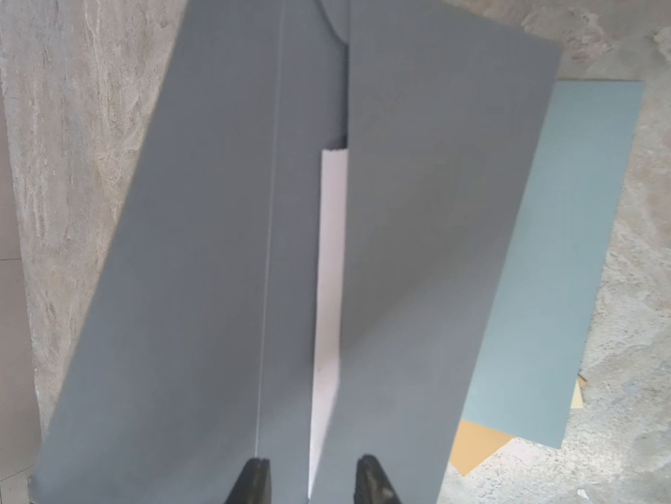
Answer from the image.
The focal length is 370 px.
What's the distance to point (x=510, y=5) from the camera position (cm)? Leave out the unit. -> 26.3
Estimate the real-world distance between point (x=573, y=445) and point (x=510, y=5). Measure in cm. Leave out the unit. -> 28.0
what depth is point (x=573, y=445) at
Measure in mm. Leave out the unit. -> 264
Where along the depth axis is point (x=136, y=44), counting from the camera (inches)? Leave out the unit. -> 16.7
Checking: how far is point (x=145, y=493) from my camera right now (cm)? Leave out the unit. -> 11.6
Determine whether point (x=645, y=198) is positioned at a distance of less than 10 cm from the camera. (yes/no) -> no
